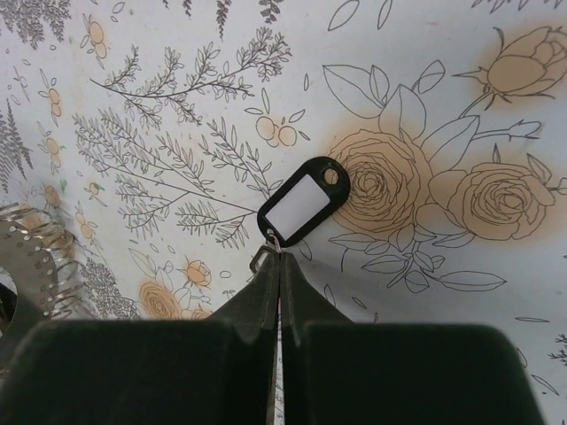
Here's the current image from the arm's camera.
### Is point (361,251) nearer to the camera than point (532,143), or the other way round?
point (532,143)

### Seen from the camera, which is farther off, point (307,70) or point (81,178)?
point (81,178)

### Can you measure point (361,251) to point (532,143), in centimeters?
6.8

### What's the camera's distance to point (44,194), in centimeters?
25.7

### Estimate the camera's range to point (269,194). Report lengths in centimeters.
15.3

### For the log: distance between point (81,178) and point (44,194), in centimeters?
5.9

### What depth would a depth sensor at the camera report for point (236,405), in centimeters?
4.5

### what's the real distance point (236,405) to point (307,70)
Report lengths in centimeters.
11.1

